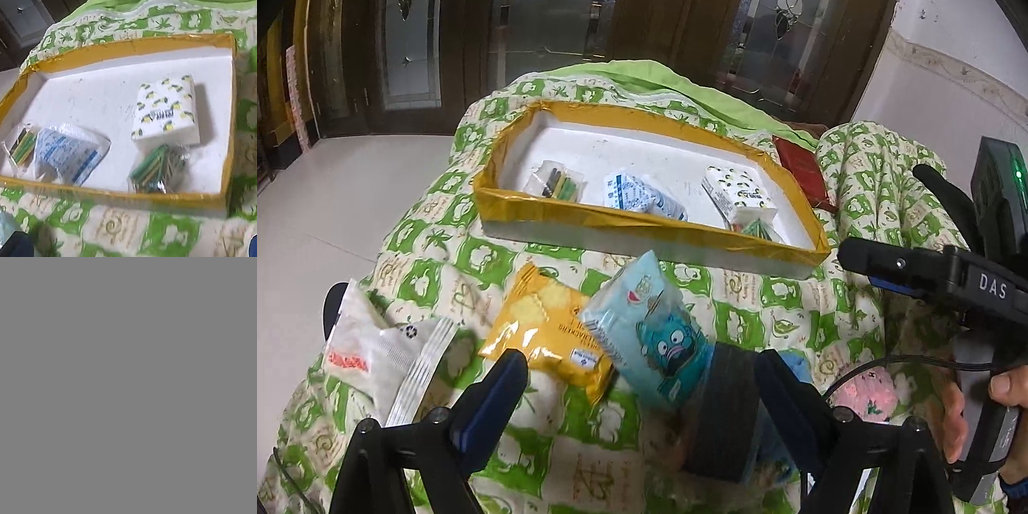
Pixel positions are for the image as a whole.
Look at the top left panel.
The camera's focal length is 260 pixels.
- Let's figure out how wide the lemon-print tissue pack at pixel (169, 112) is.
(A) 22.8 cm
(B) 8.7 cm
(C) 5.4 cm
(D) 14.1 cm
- C
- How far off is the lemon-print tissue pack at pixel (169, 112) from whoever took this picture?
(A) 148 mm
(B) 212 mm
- B
